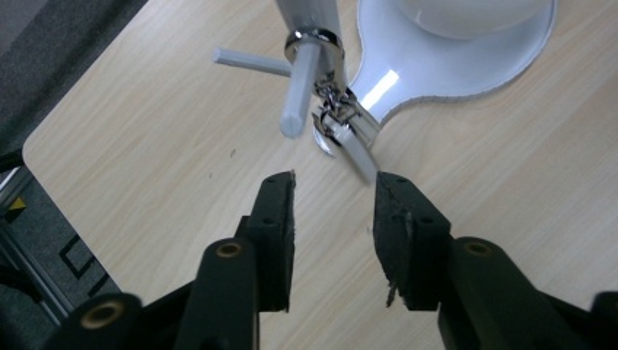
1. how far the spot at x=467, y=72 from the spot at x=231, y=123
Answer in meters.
about 0.230 m
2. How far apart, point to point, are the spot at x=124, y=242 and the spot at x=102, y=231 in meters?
about 0.030 m
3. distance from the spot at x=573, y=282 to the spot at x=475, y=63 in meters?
about 0.202 m
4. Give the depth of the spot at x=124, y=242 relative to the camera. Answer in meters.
about 0.334 m
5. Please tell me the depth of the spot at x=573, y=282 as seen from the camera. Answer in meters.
about 0.261 m
